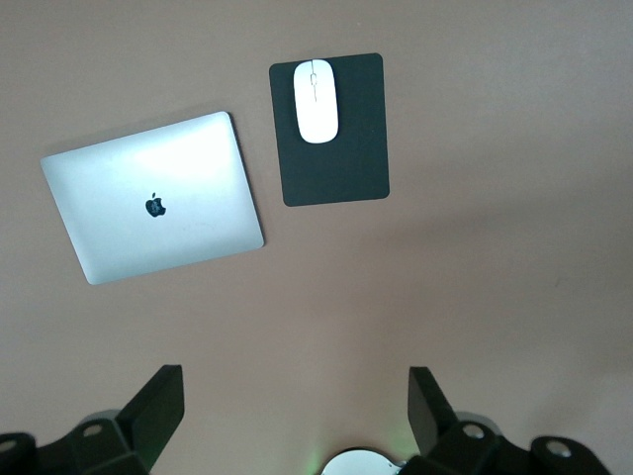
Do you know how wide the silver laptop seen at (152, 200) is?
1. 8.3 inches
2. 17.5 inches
1
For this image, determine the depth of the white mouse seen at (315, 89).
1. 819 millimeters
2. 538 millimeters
2
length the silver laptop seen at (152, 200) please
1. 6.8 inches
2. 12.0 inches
2
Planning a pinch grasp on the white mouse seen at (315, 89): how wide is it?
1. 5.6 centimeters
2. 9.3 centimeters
1
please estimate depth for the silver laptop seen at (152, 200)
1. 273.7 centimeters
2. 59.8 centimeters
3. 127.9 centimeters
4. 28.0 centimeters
2
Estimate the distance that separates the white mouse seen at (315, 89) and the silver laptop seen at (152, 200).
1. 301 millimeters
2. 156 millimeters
1
